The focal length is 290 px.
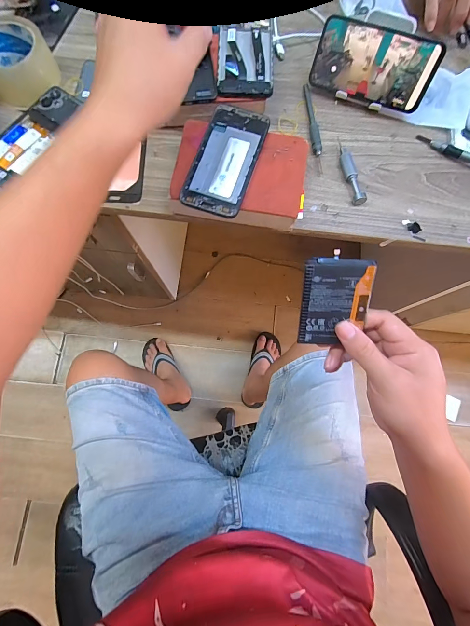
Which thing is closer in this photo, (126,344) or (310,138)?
(310,138)

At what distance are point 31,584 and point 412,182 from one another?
1452 millimetres

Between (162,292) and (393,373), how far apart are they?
821mm

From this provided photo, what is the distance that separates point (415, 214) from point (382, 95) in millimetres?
176

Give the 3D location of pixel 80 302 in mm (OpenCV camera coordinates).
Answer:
(-578, -41, 1088)

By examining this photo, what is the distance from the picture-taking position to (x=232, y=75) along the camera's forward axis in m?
0.379

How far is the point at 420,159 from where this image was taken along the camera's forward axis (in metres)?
0.412

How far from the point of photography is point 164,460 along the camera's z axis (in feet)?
1.544

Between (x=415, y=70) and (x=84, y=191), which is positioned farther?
(x=415, y=70)

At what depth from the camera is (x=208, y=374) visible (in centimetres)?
106.1

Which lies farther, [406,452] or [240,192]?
[240,192]

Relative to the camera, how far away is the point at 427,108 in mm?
428

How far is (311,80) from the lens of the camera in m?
0.424

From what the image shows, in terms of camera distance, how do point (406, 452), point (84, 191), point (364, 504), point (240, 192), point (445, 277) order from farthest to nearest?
point (445, 277) > point (364, 504) > point (240, 192) > point (406, 452) > point (84, 191)

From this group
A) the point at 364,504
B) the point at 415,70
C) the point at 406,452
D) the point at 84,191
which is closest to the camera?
the point at 84,191

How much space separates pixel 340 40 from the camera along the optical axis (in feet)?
1.278

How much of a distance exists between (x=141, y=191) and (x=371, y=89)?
0.353 metres

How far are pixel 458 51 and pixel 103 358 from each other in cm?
81.7

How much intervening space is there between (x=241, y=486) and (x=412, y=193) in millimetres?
497

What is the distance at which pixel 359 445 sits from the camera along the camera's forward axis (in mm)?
487

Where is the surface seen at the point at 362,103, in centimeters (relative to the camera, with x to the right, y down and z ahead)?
(18.6, -30.5, 42.3)

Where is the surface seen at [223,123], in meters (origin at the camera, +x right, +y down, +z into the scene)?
(-0.015, -0.240, 0.367)

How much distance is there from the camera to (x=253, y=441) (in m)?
0.537
